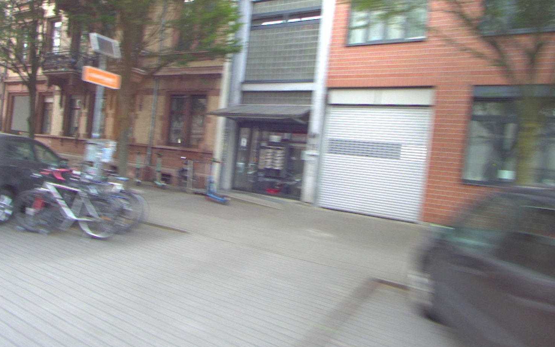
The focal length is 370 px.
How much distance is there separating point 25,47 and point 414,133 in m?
11.5

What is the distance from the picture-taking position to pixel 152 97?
15.5 metres

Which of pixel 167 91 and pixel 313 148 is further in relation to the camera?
pixel 167 91

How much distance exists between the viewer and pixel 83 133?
57.9ft

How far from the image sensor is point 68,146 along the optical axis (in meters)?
18.1

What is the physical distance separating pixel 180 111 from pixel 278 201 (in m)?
8.44

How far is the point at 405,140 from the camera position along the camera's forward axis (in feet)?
36.7

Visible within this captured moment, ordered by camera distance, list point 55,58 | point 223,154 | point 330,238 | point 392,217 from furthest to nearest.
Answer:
point 55,58, point 223,154, point 392,217, point 330,238

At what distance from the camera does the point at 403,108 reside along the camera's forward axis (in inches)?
443

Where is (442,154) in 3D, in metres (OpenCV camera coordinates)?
(4.48, -0.48, 10.56)

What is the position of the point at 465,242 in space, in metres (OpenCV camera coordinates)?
(1.77, 0.63, 3.68)

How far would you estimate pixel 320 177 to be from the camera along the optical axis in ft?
40.3

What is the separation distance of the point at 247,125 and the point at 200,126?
20.9ft

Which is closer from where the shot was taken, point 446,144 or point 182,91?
point 446,144

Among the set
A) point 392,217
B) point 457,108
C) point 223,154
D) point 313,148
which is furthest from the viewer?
point 223,154

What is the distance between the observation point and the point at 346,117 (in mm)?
12030

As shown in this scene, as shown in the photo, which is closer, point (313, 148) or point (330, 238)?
point (330, 238)

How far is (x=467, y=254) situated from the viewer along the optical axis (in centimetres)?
330

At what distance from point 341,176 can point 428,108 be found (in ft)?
10.2

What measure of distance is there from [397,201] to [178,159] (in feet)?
27.7

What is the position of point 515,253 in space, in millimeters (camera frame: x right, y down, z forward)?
(1684, 544, 2781)

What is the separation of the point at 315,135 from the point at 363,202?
251 cm

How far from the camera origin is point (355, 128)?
11.9m
